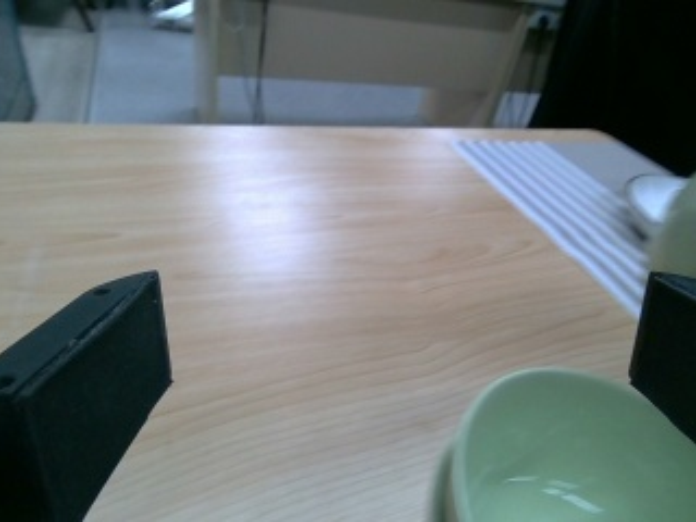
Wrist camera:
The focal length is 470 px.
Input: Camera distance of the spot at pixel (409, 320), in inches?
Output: Approximately 12.7 inches.
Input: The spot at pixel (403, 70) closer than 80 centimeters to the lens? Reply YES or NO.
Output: NO.
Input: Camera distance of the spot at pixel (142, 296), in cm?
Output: Approximately 7.6 centimeters.
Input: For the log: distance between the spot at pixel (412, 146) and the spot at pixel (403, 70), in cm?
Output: Approximately 126.2 centimeters.
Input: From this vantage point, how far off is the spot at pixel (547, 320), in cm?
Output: Approximately 34.6 centimeters.
